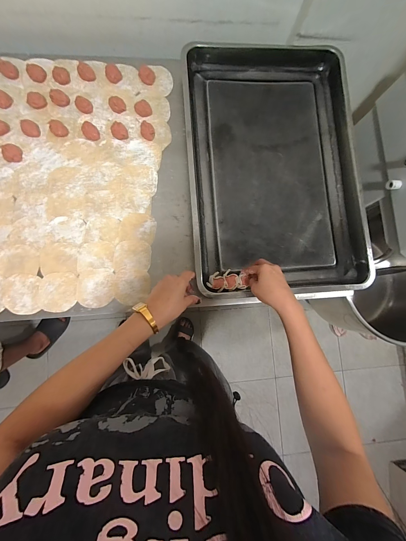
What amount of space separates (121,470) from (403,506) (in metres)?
1.778

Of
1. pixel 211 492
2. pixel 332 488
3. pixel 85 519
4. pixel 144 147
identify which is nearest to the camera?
pixel 85 519

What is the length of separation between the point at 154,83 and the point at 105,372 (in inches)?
24.39

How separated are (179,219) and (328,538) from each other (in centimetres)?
49.3

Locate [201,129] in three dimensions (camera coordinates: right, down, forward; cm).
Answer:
(-0.2, -33.3, 55.2)

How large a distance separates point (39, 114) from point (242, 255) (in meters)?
0.543

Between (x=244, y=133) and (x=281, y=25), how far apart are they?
0.940ft

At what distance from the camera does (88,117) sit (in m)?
0.522

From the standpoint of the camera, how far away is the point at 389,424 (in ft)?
4.321

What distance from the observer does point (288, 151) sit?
1.883 feet

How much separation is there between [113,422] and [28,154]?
1.864 ft

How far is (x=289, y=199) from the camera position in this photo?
1.801 feet

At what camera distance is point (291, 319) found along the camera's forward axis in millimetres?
367

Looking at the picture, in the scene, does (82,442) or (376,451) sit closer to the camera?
(82,442)

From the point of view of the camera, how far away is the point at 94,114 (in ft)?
1.728

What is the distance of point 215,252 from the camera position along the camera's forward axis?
0.523m

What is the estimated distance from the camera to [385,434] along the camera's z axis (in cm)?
130.6

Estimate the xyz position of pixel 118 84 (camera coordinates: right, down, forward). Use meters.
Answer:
(-0.196, -0.431, 0.540)

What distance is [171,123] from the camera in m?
0.544

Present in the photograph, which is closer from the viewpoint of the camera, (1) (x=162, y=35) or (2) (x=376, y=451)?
(1) (x=162, y=35)

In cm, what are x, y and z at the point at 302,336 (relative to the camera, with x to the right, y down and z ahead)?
(15.3, 10.1, 35.9)

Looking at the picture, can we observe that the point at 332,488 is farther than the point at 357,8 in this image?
No

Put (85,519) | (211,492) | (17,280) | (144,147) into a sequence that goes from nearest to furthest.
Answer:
(85,519) < (211,492) < (17,280) < (144,147)
